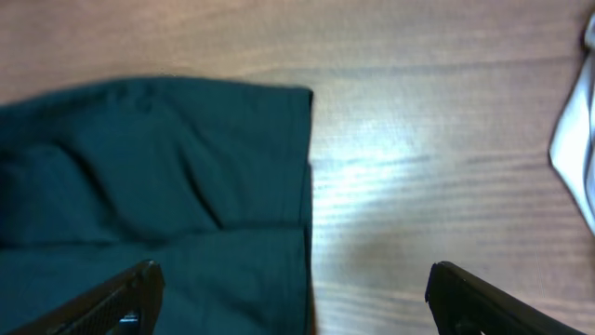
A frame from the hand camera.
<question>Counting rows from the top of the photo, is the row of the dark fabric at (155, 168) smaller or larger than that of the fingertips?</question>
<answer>The row number is smaller for the dark fabric at (155, 168).</answer>
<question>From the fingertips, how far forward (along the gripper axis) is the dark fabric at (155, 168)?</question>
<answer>Something like 24.2 centimetres.</answer>
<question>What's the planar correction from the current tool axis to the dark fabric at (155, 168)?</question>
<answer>You'd move 16.2 centimetres to the left and 7.6 centimetres down.</answer>
